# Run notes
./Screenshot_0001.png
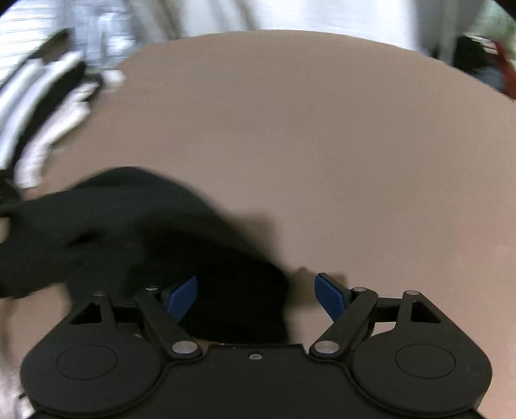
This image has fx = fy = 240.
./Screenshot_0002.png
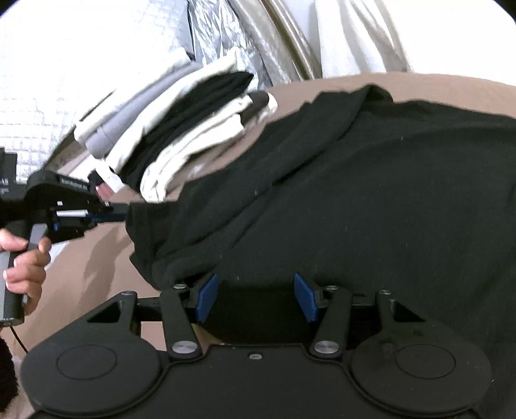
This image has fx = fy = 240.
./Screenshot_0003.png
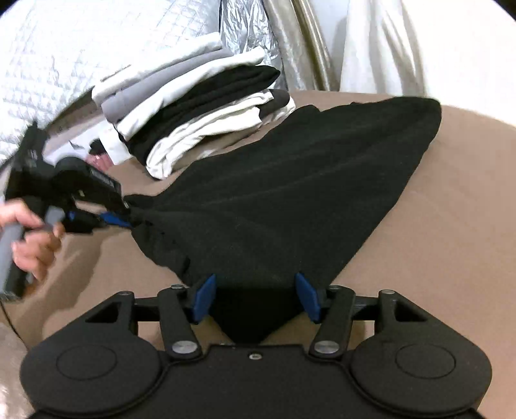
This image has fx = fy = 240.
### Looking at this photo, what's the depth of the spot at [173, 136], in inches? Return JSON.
{"answer_in": 15.8}

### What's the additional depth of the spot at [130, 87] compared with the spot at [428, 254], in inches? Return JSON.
{"answer_in": 7.4}

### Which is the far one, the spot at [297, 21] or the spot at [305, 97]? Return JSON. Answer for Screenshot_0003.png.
{"answer": "spot at [297, 21]"}

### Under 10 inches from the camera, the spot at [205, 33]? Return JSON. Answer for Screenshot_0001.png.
{"answer": false}

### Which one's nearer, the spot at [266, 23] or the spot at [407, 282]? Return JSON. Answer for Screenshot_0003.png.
{"answer": "spot at [407, 282]"}

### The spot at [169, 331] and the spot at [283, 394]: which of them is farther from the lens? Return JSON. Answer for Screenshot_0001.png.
{"answer": "spot at [169, 331]"}

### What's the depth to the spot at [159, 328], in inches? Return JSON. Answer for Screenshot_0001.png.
{"answer_in": 2.5}

